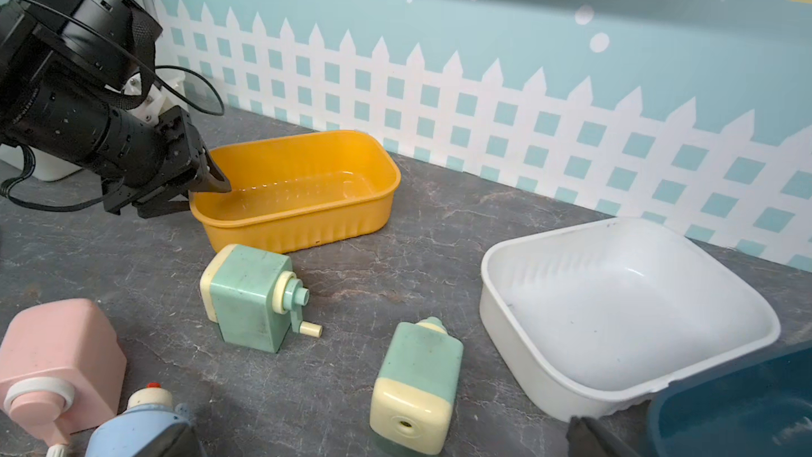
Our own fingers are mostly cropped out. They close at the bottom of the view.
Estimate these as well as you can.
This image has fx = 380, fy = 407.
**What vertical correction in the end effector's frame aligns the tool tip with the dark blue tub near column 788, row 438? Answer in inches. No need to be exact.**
8 in down

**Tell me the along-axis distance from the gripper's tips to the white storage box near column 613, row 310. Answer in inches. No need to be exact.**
11 in

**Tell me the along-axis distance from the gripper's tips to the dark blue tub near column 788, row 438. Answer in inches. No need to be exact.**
6 in

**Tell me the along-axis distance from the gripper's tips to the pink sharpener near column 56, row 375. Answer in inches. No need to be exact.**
5 in

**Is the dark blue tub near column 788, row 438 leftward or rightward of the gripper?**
right

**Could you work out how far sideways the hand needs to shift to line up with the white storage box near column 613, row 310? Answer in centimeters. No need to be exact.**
25 cm right

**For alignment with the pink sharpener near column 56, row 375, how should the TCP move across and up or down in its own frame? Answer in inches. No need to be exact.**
9 in left, 4 in down

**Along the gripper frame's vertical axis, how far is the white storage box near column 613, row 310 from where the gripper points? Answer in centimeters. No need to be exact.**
16 cm down

